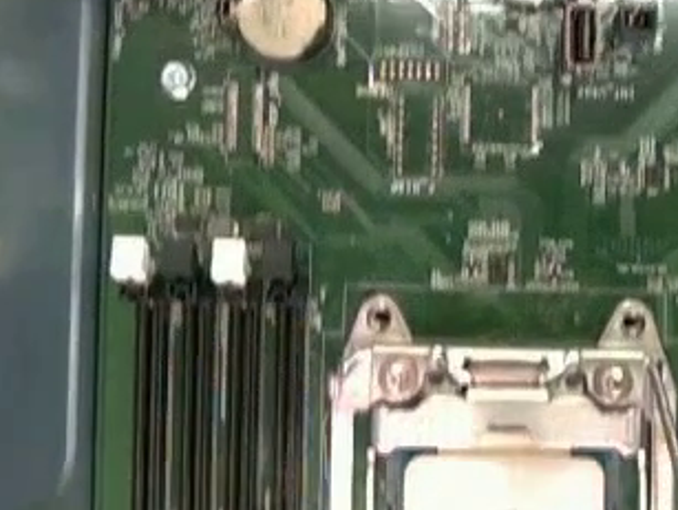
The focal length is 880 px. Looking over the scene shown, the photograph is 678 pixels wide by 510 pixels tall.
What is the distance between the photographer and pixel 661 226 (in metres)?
0.187

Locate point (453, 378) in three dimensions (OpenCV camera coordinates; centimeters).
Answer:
(2.5, 2.7, 19.0)

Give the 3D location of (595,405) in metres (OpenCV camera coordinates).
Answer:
(0.055, 0.032, 0.184)

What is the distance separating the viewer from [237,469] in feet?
0.653

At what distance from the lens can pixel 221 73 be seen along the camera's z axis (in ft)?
0.660

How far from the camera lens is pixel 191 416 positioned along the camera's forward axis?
0.200 m

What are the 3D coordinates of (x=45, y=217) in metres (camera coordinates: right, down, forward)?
(-0.058, -0.008, 0.186)

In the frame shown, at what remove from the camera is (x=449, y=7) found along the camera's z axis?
194 mm

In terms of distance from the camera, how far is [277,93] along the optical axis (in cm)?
19.9

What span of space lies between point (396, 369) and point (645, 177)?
6.9 centimetres

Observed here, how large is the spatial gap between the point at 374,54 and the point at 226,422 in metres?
0.088

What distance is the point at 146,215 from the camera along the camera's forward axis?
0.669 feet

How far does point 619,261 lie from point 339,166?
66mm

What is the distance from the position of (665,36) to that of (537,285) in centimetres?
6.3

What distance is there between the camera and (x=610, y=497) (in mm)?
187

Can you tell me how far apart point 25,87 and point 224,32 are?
0.045 m

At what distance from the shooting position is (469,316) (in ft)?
0.636
